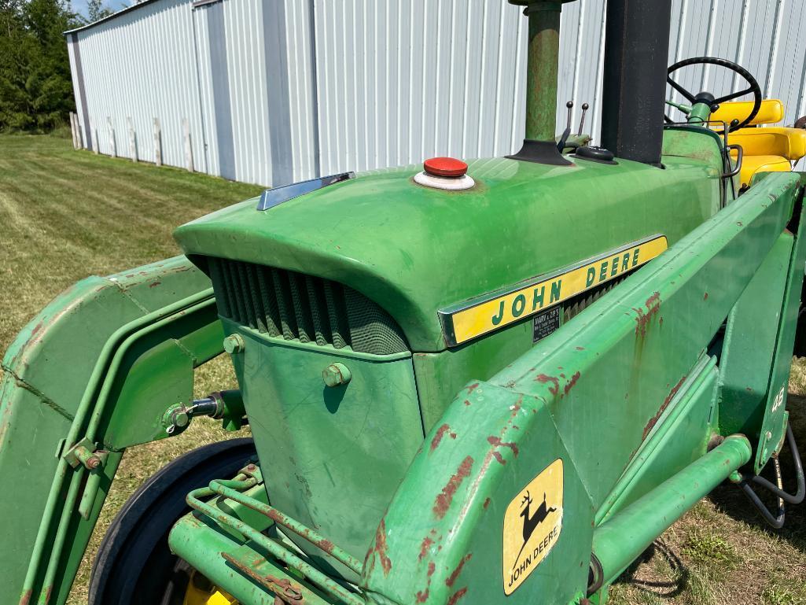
Q1. How far into the scene is the john deere nameplate decal at column 544, row 292, counting from the camera in meters? Return JSON.
A1. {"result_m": 2.62}

Q2. What is the distance between the camera and the tractor hood in meters? Return JSON.
A2. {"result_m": 2.43}

Q3. How long is the steering wheel at column 719, row 99 in meters? Return JSON.
A3. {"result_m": 0.42}

Q4. What's the camera depth reading for the steering wheel at column 719, row 99 in meters? Return JSON.
A4. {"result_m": 4.47}

